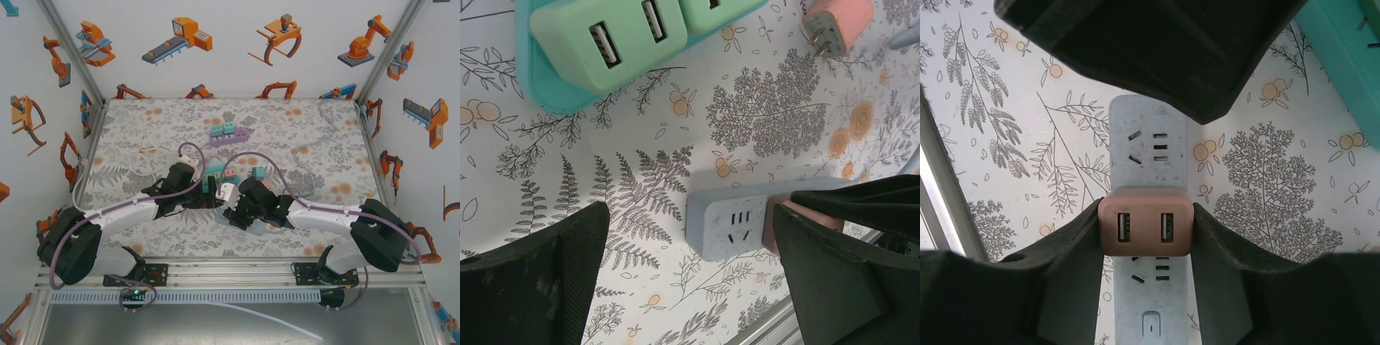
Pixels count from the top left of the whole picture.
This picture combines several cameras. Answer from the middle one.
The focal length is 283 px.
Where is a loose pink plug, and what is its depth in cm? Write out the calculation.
Location: (837, 24)
Edge pixels: (805, 28), (864, 28)
Size in pixels = 864 - 805 = 59 px
Actual size ≈ 4.4 cm
Distance = focal length · actual size / size in pixels = 283 · 4.4 / 59 = 21.1 cm
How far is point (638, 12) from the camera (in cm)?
8.3
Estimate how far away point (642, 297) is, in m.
0.202
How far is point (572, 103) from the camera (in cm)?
12.5
